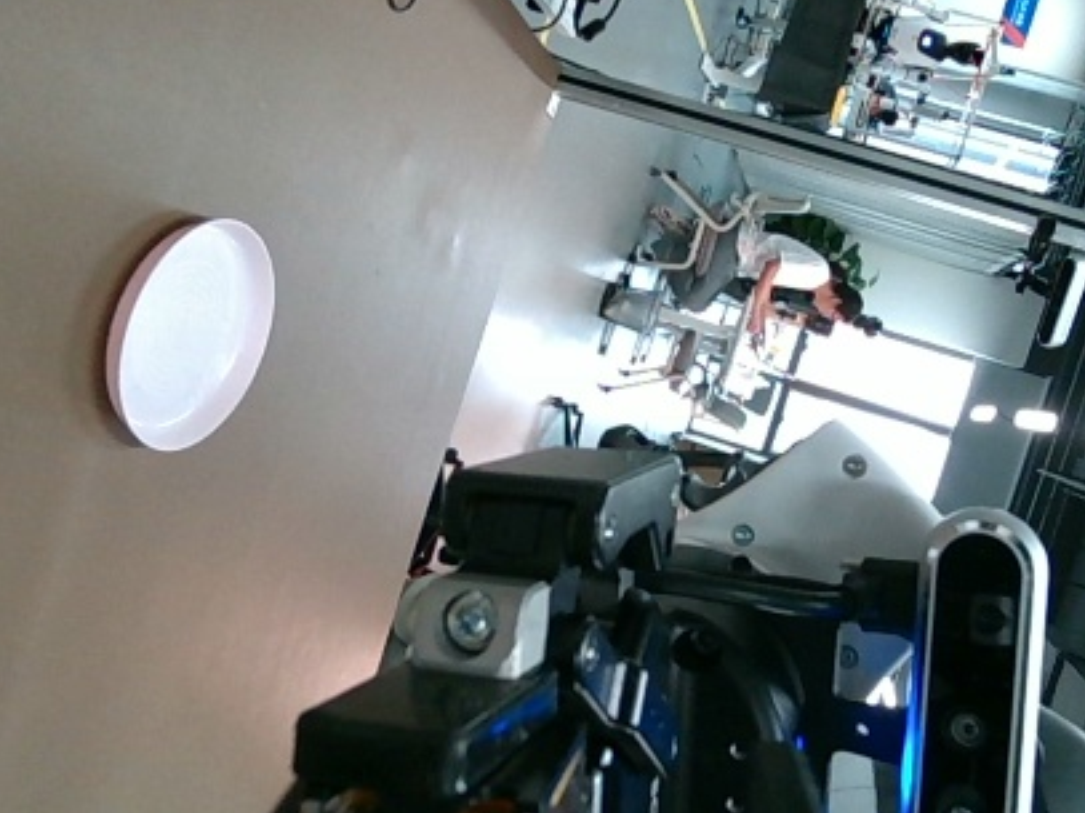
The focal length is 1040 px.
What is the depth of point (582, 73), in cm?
141.3
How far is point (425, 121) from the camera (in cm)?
110.5
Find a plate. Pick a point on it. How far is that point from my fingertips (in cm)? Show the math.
Where the fingertips would meet: pixel (561, 791), depth ≈ 16.4 cm
Plate: pixel (195, 315), depth ≈ 80.2 cm
Forward = object depth − fingertip depth = 80.2 − 16.4 = 63.8 cm
Right of the fingertips ≈ -32.5 cm
Down from the fingertips ≈ -12.8 cm
Straight-line distance = √(forward² + right² + down²) = √(63.8² + (-32.5)² + (-12.8)²) = 72.7 cm
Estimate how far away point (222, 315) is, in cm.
83.9
